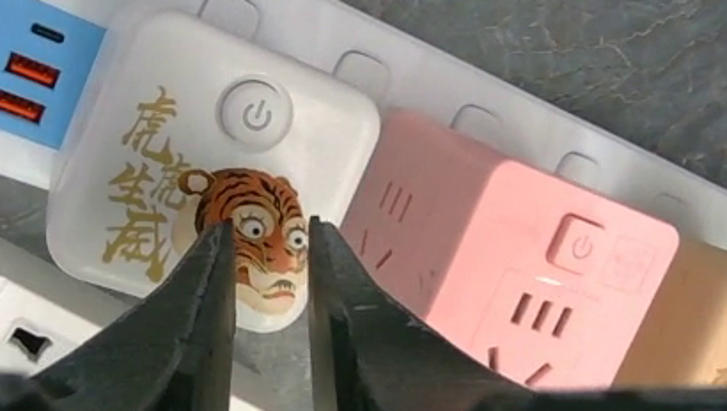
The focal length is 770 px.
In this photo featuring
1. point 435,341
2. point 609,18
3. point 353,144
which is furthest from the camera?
point 609,18

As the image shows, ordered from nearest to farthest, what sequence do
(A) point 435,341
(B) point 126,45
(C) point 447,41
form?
(A) point 435,341
(B) point 126,45
(C) point 447,41

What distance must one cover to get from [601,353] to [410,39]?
0.098 m

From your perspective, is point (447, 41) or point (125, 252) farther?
point (447, 41)

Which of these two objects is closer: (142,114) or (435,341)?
(435,341)

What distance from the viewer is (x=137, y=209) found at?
14.5 cm

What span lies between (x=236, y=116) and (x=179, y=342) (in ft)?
0.226

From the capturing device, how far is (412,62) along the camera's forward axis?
0.224m

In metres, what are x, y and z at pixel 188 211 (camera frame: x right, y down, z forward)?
(-0.035, 0.001, 0.149)

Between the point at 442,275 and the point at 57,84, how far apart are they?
106 millimetres

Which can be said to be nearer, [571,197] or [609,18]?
[571,197]

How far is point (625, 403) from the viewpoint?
0.036 m

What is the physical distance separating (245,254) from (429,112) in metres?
0.095

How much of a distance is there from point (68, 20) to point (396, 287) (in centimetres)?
10.5

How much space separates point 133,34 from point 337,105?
0.043 m

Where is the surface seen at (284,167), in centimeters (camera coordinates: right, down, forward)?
(-1.6, -0.8, 15.5)

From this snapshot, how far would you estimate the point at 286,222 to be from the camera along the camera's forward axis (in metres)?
0.157

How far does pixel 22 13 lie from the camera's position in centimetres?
17.8

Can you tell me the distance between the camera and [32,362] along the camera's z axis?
0.204 m

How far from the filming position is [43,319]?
202 millimetres

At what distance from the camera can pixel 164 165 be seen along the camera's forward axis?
0.145 metres

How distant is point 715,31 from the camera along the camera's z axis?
30.3cm

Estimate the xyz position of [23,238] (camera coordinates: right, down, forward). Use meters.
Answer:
(-0.103, 0.010, 0.223)
